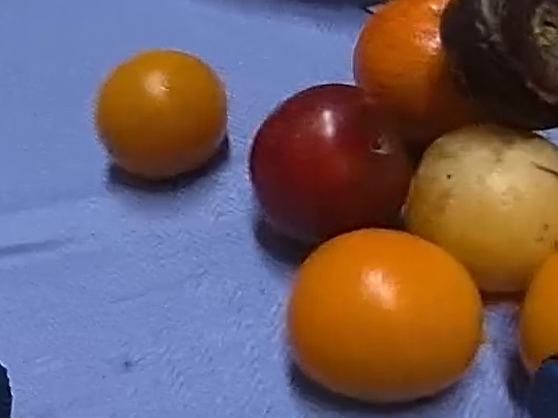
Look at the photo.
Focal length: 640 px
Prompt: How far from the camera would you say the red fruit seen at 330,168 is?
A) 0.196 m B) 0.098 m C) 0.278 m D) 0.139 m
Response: D

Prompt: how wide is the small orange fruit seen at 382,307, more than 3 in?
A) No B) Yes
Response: A

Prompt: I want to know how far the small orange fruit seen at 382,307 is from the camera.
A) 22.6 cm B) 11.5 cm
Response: B

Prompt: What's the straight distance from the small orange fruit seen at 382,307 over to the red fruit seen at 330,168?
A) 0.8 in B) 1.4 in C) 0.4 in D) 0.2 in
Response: B

